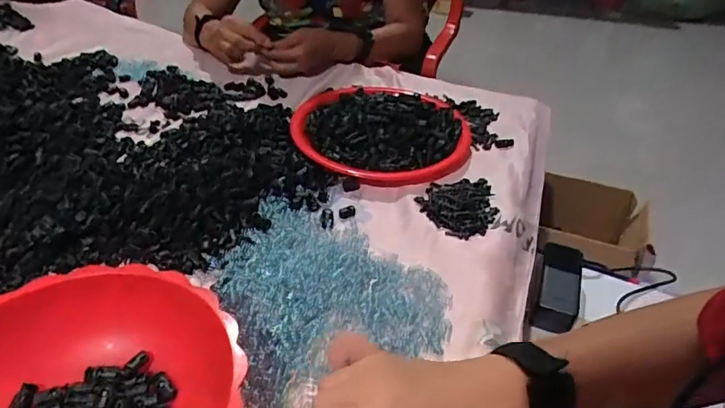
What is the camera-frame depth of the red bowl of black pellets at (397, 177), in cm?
77.8
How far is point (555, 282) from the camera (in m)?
0.722
